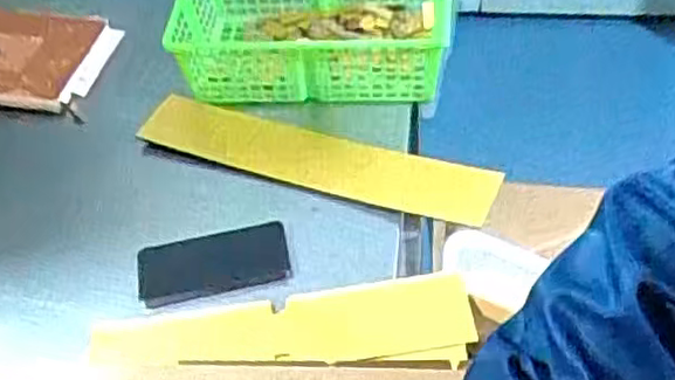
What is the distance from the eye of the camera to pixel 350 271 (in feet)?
2.686

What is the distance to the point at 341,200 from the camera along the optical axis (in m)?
0.829

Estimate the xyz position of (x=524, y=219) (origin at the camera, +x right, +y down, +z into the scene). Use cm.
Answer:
(39.1, 6.3, 157.5)

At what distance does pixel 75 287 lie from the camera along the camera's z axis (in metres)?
0.793

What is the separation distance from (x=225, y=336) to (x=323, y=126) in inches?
13.74

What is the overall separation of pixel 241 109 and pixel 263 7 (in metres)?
0.167

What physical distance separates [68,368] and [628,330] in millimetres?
536

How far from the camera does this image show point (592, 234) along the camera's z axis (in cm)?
40.8

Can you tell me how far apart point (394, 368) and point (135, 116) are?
0.549 m

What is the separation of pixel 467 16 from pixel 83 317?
1.487m

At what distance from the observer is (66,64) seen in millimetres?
1001

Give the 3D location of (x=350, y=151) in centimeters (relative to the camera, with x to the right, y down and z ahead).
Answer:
(1.5, -4.3, 87.9)

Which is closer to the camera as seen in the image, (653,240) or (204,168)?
(653,240)

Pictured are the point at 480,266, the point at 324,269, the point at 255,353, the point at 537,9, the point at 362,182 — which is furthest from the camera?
the point at 537,9

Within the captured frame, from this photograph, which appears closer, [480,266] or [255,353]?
[255,353]

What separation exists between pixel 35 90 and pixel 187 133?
0.761ft

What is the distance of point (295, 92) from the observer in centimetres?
93.4

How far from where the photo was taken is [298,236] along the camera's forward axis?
0.811m

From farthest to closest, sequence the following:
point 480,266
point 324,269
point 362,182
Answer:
point 480,266, point 362,182, point 324,269

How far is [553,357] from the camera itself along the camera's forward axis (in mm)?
386

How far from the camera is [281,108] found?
94.1cm

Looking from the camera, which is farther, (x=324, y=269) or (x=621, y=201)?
(x=324, y=269)

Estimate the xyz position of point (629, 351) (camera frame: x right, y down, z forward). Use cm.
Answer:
(14.6, 8.0, 36.9)
